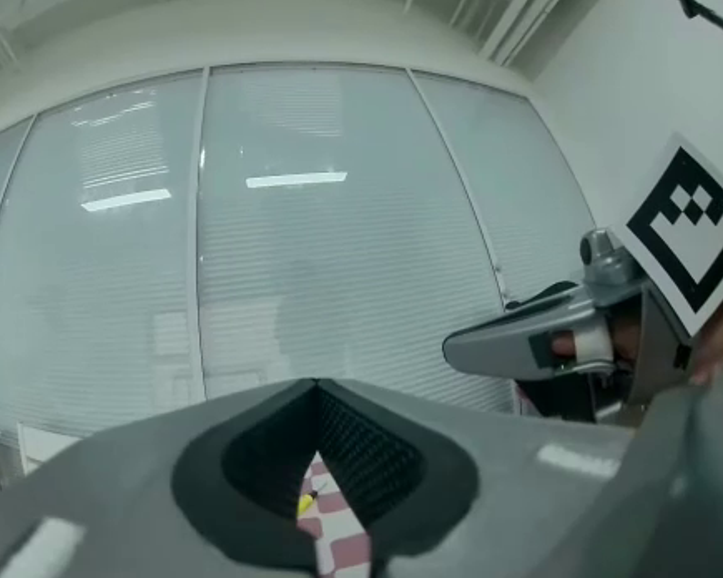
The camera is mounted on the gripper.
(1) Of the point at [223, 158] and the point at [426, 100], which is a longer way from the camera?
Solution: the point at [426, 100]
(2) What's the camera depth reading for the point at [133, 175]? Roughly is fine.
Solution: 24 inches
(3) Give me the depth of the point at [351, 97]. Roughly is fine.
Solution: 37 inches
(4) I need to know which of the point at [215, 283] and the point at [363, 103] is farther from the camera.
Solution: the point at [363, 103]
